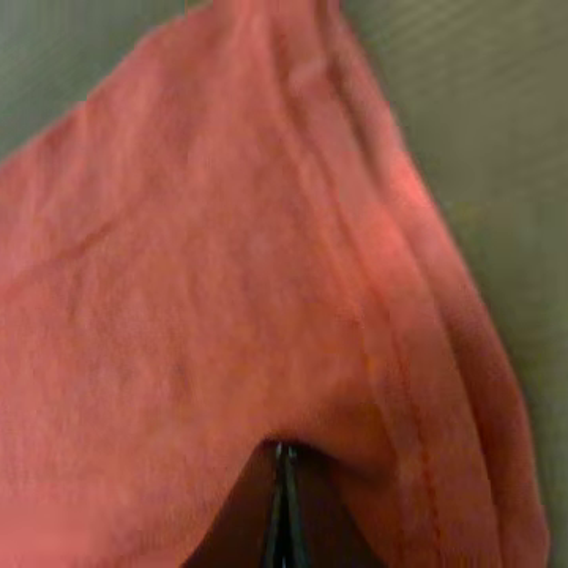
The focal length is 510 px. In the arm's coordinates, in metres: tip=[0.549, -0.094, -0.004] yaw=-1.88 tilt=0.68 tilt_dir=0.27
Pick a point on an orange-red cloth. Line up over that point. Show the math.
Orange-red cloth: pixel (185, 294)
Spot straight below the gripper: (291, 465)
Offset right in the image ≈ -0.025 m
Offset up in the image ≈ 0.034 m
Image right, in the arm's axes = (cos(yaw), sin(yaw)) = (cos(-1.88), sin(-1.88)) = (-0.304, -0.953)
Image up, in the arm's axes = (-sin(yaw), cos(yaw)) = (0.953, -0.304)
Move = offset right × image right + offset up × image up = -0.025 × (-0.304, -0.953) + 0.034 × (0.953, -0.304) = (0.040, 0.013) m
New position = tip + move = (0.549, -0.094) + (0.040, 0.013) = (0.589, -0.081) m
Distance to move = √(0.040² + 0.013²) = 0.042 m
Lined up before moving (within 0.02 m)? 0.042 ≥ 0.02, so no
